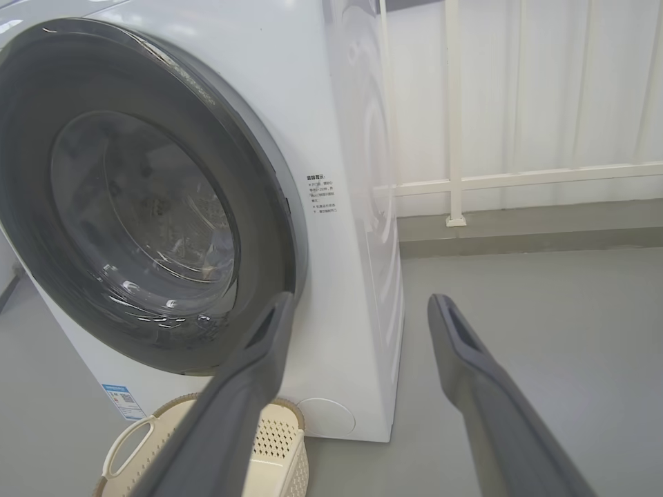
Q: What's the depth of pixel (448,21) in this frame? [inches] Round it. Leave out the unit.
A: 34
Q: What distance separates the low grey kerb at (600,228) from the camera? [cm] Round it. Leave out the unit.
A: 100
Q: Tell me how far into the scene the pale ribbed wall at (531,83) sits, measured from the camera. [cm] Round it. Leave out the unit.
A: 93
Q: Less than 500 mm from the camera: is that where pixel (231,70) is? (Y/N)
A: Y.
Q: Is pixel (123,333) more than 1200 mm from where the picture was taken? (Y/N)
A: N.
